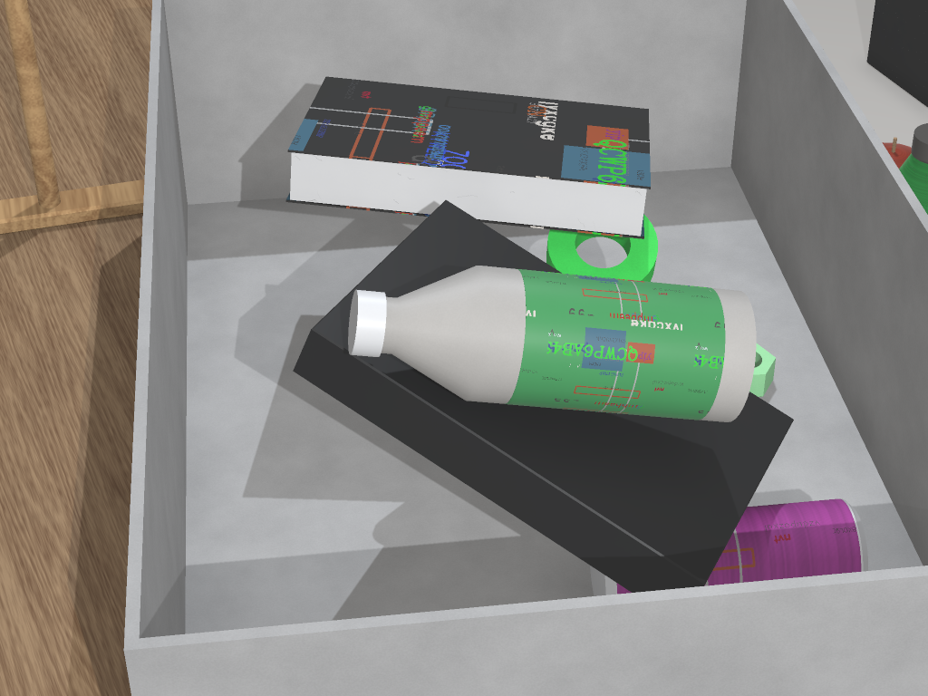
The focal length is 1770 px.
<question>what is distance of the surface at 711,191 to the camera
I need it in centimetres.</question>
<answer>about 124.9 cm</answer>
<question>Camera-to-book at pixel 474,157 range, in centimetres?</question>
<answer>about 98.8 cm</answer>
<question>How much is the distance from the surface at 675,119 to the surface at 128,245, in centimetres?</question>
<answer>about 39.1 cm</answer>
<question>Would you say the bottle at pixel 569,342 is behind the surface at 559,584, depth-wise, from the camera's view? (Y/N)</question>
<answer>N</answer>
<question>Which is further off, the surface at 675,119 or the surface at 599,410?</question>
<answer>the surface at 675,119</answer>
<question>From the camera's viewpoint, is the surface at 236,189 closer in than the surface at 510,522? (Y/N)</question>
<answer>N</answer>
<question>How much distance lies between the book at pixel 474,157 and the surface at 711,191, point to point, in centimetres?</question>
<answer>about 31.1 cm</answer>
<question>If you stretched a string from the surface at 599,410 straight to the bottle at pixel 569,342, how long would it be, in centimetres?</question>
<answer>about 4.5 cm</answer>
